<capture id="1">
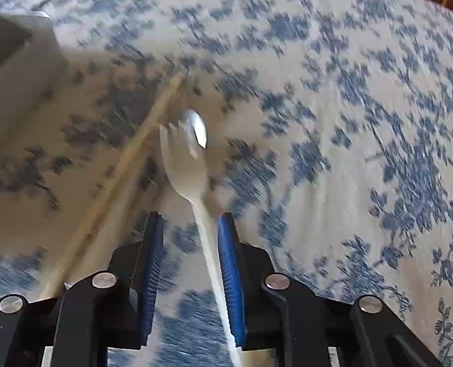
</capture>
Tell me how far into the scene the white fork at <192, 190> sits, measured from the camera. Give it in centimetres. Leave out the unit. 18.9
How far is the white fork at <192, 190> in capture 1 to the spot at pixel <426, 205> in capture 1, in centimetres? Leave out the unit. 17.1
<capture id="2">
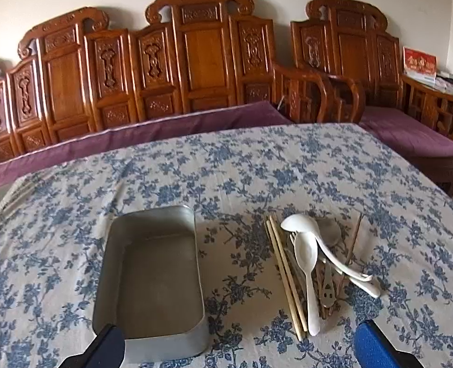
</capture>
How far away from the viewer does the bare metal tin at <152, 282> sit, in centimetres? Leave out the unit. 35.2
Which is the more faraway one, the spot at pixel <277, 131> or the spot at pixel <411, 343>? spot at pixel <277, 131>
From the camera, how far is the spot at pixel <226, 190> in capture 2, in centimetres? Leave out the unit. 53.1
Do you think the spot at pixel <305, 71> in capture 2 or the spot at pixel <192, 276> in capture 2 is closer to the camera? spot at pixel <192, 276> in capture 2
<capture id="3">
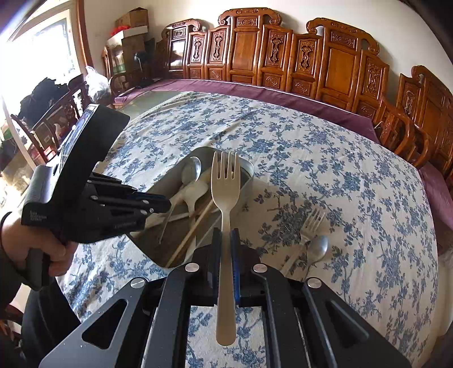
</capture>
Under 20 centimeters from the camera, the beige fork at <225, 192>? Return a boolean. True
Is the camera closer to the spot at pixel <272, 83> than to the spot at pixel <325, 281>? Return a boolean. False
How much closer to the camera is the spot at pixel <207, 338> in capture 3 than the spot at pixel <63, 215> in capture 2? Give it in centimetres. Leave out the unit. 34.8
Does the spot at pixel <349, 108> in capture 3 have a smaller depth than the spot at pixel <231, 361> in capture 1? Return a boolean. False
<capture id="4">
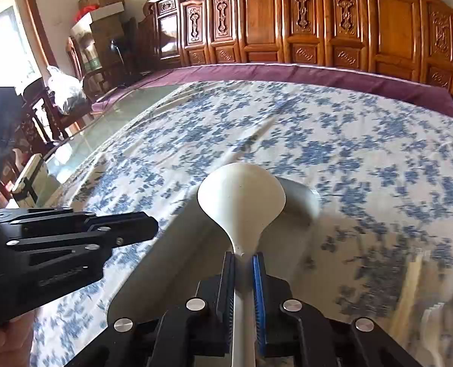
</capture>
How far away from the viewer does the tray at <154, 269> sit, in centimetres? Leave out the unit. 20.6
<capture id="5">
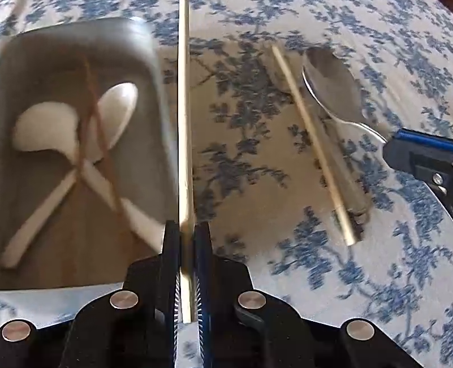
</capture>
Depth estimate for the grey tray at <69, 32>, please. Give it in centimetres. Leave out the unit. 24.1
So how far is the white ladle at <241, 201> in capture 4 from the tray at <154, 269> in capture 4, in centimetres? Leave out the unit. 12.0
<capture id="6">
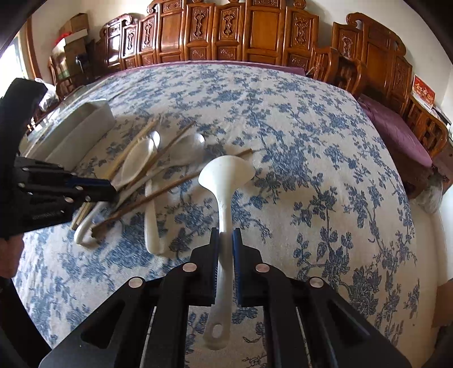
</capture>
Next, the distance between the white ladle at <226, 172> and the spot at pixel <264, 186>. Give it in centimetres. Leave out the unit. 5.5
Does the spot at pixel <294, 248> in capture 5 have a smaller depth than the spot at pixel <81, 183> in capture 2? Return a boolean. True
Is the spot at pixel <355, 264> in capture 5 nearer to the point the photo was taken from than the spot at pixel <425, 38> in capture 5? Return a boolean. True
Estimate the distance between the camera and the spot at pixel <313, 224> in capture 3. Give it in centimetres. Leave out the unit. 25.9
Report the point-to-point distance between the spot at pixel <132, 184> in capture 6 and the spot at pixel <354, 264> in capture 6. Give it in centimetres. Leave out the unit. 25.4
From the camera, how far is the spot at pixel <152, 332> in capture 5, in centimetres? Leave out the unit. 7.7
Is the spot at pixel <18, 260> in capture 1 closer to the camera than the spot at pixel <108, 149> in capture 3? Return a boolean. False
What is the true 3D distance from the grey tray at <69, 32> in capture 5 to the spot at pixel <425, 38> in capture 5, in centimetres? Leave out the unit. 44.6
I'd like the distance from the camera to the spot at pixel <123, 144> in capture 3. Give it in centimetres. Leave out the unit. 44.4
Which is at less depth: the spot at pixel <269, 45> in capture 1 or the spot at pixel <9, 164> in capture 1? spot at pixel <9, 164> in capture 1
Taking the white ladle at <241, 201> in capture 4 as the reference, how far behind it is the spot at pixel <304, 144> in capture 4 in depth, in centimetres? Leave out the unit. 20.0
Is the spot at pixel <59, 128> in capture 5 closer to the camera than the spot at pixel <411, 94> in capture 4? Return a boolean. True
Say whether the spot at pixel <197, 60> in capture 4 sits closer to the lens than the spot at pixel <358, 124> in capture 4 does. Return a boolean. False
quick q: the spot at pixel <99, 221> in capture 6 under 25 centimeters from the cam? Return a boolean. True
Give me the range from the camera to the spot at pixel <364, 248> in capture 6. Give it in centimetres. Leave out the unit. 13.4
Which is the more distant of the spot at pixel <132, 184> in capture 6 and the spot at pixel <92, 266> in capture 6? spot at pixel <132, 184> in capture 6
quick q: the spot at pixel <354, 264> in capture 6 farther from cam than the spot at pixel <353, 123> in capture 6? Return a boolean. False
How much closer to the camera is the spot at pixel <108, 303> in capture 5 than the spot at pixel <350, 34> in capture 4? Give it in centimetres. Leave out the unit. 74.6
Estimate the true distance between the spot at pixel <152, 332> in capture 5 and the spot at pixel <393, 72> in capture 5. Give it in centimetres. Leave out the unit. 36.6
